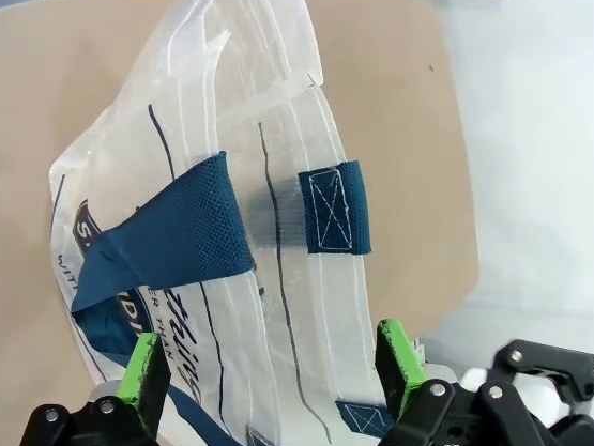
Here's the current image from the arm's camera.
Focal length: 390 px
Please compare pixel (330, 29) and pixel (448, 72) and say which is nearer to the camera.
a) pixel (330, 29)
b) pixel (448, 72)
a
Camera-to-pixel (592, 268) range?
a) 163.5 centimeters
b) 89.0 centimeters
b
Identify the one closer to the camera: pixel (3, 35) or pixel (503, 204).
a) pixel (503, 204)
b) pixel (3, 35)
b
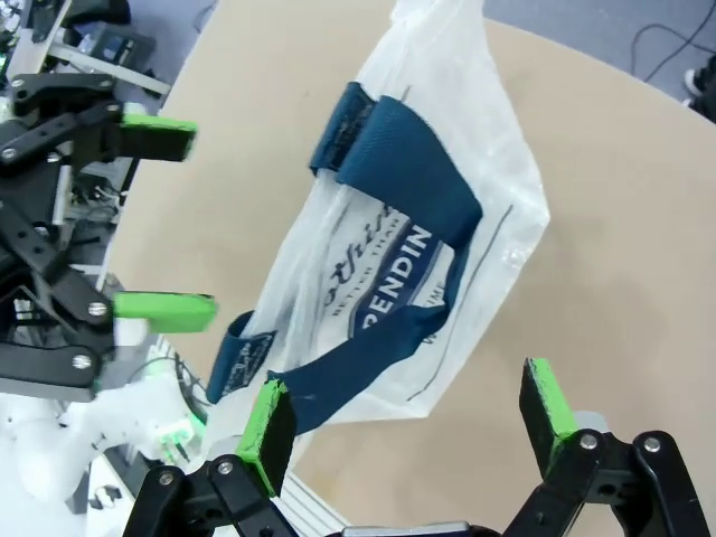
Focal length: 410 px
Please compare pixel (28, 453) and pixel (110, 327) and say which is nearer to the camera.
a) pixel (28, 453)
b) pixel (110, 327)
b
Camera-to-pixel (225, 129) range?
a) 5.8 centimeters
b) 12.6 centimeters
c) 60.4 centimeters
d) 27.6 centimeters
c
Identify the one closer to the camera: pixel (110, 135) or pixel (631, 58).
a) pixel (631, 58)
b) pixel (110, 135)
b
